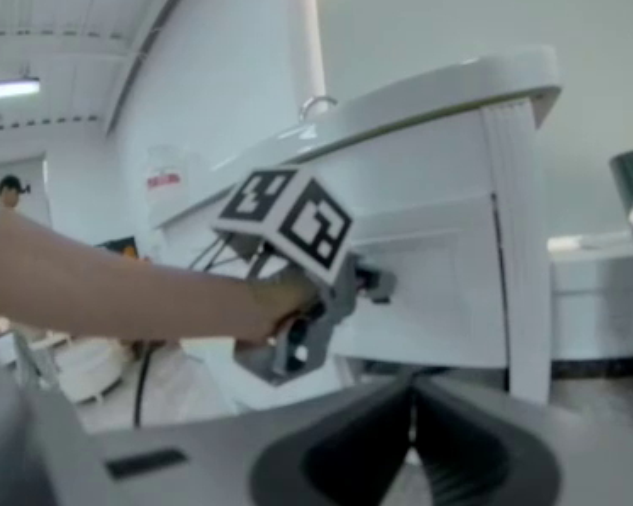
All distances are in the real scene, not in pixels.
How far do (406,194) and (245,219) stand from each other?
0.605ft

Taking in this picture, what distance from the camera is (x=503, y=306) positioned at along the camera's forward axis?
0.234 m

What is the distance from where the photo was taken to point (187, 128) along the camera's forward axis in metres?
1.643

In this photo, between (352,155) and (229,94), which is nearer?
(352,155)

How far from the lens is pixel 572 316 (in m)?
0.464

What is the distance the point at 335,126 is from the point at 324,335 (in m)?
0.246

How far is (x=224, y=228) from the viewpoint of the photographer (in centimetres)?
19.1

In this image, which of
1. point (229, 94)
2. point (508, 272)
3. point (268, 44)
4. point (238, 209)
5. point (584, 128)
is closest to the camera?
point (238, 209)

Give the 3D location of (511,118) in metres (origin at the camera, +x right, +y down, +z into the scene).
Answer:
(0.177, -0.137, 0.181)

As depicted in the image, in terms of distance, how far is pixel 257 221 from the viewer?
174 millimetres

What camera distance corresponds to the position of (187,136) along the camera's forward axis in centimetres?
166.0

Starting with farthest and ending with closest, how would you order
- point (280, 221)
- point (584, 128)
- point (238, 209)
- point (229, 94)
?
point (229, 94)
point (584, 128)
point (238, 209)
point (280, 221)

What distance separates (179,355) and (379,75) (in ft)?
6.428

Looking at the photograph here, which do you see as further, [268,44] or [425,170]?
[268,44]

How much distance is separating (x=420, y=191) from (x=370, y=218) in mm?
74

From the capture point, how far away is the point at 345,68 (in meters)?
0.962

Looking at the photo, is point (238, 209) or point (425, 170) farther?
point (425, 170)

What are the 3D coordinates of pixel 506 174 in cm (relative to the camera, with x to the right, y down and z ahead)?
(18.0, -8.2, 19.8)

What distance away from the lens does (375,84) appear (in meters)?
0.889

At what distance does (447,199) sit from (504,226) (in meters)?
0.070

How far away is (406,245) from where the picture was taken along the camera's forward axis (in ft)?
0.969

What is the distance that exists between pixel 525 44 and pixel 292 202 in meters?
0.951

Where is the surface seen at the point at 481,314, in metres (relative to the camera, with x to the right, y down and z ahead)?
(0.190, 0.076, 0.254)
